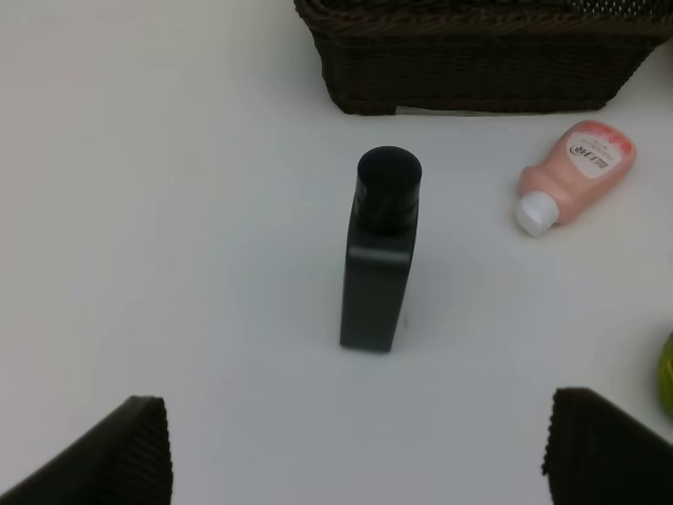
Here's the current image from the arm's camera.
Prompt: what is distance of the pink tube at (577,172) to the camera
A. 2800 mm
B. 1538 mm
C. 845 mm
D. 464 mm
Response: D.

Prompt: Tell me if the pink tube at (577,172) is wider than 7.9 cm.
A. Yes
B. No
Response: B.

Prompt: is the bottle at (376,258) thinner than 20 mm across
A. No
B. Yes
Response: A.

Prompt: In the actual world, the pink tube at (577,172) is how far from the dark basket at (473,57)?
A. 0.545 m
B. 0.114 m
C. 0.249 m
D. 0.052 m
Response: B.

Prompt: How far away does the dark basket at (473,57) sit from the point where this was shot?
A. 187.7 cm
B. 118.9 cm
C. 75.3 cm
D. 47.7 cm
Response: D.

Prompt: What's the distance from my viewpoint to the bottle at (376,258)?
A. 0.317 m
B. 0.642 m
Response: A.

